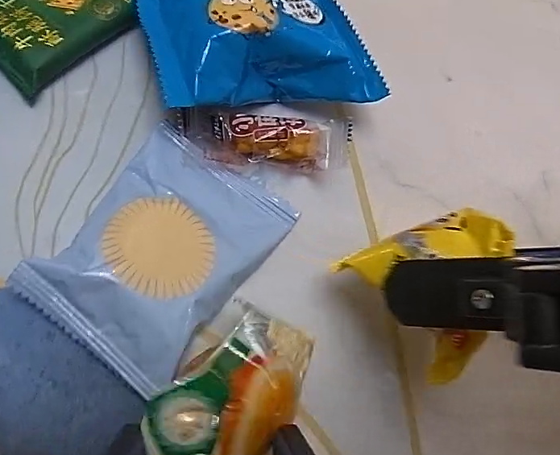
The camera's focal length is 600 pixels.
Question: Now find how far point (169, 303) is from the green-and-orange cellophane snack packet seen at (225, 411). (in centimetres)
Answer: 4.8 cm

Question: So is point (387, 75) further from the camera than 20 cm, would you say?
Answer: Yep

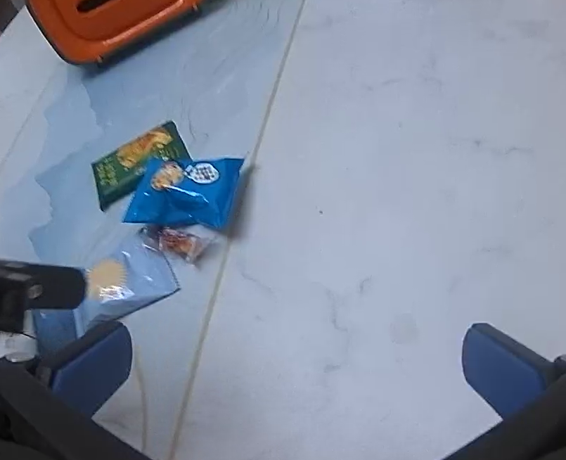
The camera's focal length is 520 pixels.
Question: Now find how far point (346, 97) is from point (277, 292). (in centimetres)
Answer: 18.0 cm

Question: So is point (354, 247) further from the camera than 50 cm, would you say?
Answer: Nope

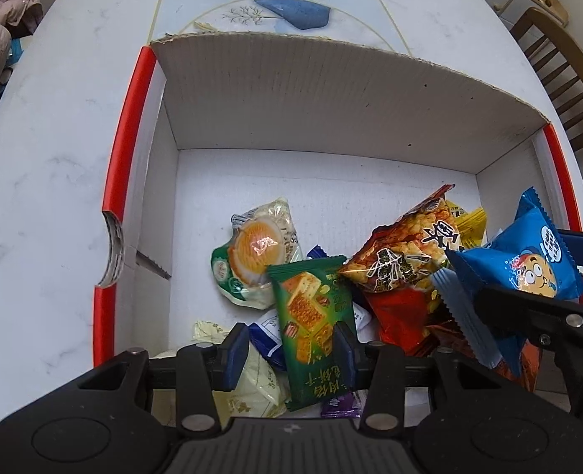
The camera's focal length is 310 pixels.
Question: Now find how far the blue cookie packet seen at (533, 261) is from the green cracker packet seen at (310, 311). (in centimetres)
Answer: 11.8 cm

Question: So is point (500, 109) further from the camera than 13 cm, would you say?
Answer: Yep

